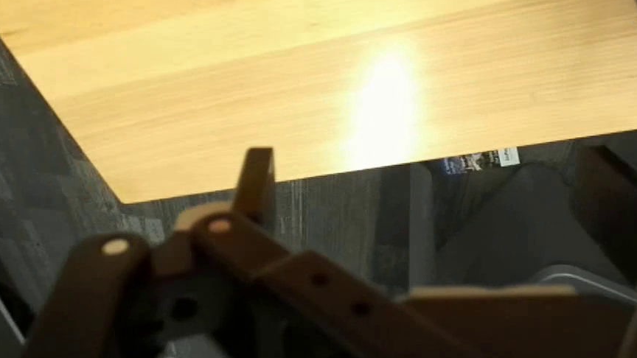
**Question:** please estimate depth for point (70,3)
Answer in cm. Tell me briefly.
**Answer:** The camera is separated from point (70,3) by 39.8 centimetres.

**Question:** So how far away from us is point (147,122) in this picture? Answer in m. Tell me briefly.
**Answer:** In this image, the depth of point (147,122) is roughly 0.462 metres.

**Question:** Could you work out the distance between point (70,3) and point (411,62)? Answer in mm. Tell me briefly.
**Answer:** As the crow flies, point (70,3) to point (411,62) is 253 millimetres.

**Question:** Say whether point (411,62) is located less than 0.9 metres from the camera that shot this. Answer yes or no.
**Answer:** Yes

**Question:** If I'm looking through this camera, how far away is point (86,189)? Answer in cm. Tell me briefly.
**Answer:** Point (86,189) has a depth from the camera of 187.7 centimetres.

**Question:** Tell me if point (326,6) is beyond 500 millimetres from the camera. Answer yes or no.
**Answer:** No

